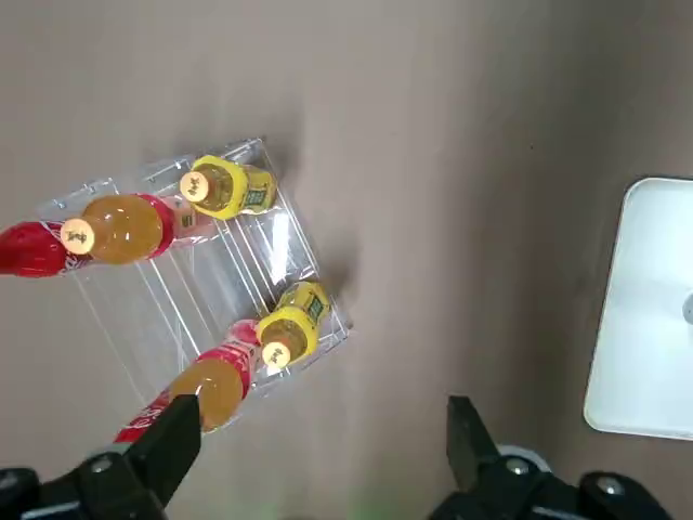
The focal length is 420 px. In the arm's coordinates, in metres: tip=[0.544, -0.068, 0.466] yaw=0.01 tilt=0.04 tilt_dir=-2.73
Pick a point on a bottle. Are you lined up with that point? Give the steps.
Bottle: pixel (287, 333)
Where the gripper would land: (359, 255)
Error right in the picture ≈ -0.071 m
Error up in the picture ≈ -0.060 m
Picture right, in the arm's axes = (cos(yaw), sin(yaw)) = (cos(0.01), sin(0.01)) = (1.000, 0.010)
Picture up, in the arm's axes = (-sin(yaw), cos(yaw)) = (-0.010, 1.000)
Move = error right · picture right + error up · picture up = -0.071 · (1.000, 0.010) + (-0.060) · (-0.010, 1.000) = (-0.070, -0.061) m
Target = tip + move = (0.544, -0.068) + (-0.070, -0.061) = (0.474, -0.129) m
Length of the move = √((-0.070)² + (-0.061)²) = 0.093 m
Lined up (within 0.02 m)? 0.093 ≥ 0.02, so no
